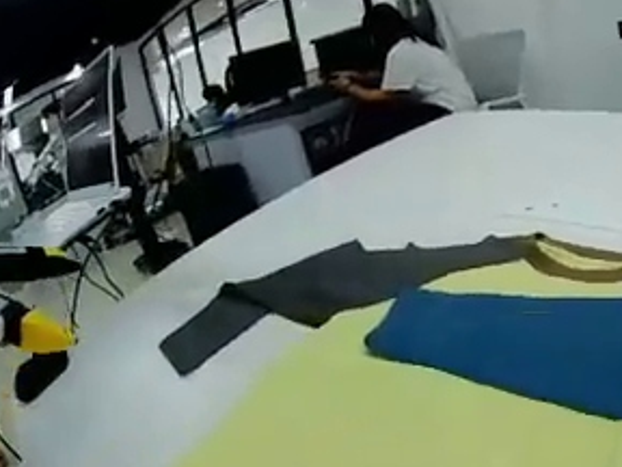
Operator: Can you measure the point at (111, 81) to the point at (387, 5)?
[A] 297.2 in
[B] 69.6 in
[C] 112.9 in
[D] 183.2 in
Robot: [B] 69.6 in
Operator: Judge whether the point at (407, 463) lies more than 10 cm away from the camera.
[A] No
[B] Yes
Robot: [B] Yes
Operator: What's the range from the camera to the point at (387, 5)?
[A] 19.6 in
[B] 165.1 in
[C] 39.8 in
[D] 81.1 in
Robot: [D] 81.1 in
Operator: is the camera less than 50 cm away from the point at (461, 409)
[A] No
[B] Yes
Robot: [B] Yes
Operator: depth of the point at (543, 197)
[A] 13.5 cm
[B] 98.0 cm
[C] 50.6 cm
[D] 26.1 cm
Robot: [C] 50.6 cm
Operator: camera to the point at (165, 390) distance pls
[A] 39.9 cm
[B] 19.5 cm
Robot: [A] 39.9 cm
